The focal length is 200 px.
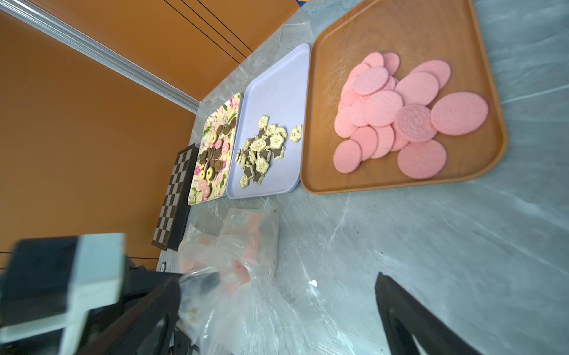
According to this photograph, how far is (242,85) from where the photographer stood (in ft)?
2.019

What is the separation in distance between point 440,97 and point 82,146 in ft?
3.018

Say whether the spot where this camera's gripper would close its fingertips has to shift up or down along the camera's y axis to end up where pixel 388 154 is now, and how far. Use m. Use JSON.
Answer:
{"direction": "up", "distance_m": 0.072}

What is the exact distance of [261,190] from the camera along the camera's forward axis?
0.395 m

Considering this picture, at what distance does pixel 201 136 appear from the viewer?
2.427ft

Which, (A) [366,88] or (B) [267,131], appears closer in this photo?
(A) [366,88]

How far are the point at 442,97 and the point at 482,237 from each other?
13.9 cm

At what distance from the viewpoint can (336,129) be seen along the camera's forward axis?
0.990 feet

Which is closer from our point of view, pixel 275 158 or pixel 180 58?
pixel 275 158

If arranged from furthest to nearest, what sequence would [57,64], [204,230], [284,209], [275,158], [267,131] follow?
[57,64] → [204,230] → [267,131] → [275,158] → [284,209]

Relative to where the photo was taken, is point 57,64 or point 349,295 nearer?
point 349,295

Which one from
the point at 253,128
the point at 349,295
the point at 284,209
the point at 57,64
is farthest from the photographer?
the point at 57,64

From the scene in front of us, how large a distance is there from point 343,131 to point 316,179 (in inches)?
3.00

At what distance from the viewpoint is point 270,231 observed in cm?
34.5

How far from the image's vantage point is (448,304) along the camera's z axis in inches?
6.80

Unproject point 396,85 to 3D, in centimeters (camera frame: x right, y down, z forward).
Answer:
(14.7, -10.2, 24.7)

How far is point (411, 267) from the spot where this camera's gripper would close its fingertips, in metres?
0.171

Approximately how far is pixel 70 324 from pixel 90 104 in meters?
0.826

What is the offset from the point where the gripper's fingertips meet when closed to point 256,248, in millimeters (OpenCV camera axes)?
(-40, 74, 262)

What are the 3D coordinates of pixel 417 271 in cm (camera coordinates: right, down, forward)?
(13.5, 8.9, 19.4)

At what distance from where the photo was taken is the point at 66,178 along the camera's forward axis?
60.7 centimetres

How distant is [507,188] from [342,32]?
1.065 feet

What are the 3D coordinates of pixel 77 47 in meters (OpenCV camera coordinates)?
(-0.676, -0.396, 0.668)

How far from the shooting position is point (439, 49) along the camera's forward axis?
9.30 inches

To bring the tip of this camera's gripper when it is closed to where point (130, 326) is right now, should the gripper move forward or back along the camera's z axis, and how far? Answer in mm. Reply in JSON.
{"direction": "back", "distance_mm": 29}

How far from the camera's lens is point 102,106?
69.9cm

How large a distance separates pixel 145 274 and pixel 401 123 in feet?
0.953
